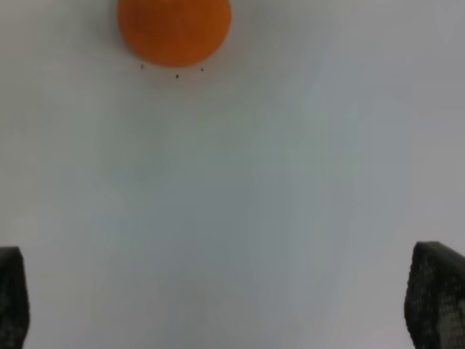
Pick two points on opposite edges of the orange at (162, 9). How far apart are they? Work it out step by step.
Actual size ≈ 8.8 cm
Endpoints: (118, 9), (230, 9)
Size in the image = 230 - 118 = 112 px
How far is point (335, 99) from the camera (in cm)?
39.6
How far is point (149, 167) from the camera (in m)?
0.379
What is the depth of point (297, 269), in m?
0.353
